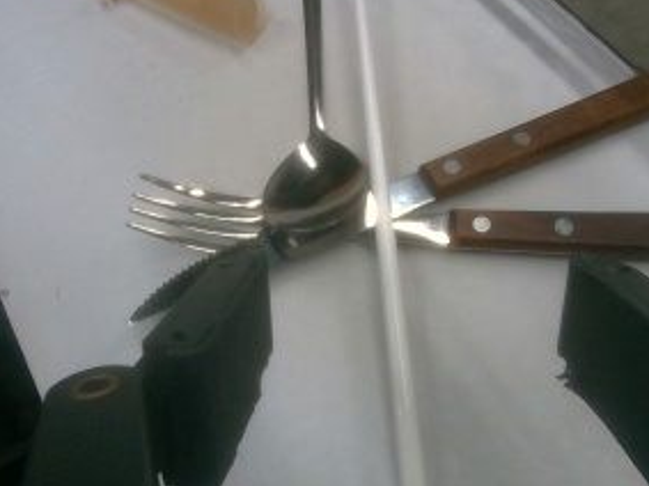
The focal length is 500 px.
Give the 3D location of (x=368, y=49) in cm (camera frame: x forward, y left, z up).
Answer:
(20.8, -1.9, 8.1)

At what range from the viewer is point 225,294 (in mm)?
84

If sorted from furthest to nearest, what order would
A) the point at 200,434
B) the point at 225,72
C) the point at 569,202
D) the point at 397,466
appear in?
1. the point at 225,72
2. the point at 569,202
3. the point at 397,466
4. the point at 200,434

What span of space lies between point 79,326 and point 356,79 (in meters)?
0.138

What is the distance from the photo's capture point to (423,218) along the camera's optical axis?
16.7 centimetres

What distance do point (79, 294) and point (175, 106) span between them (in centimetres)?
8.2

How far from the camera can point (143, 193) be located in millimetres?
194

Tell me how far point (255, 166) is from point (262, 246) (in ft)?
0.121

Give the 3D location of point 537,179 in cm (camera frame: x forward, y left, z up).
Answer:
(17.5, -7.8, 2.3)

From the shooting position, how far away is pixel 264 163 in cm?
19.3

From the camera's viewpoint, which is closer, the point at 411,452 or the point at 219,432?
the point at 219,432

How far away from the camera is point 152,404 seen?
0.070 metres

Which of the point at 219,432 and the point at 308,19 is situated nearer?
the point at 219,432

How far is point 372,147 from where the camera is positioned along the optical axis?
7.33 inches

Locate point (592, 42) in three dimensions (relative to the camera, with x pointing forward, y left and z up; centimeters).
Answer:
(19.5, -11.0, 8.2)

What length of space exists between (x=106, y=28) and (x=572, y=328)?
0.229 metres

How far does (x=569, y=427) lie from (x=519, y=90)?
126 millimetres

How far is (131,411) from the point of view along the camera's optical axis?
0.063 metres

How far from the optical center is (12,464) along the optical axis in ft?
0.699

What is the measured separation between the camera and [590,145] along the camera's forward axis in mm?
178

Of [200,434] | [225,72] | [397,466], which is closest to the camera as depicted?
[200,434]

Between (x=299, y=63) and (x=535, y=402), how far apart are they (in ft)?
0.519

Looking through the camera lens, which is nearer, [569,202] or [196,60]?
[569,202]
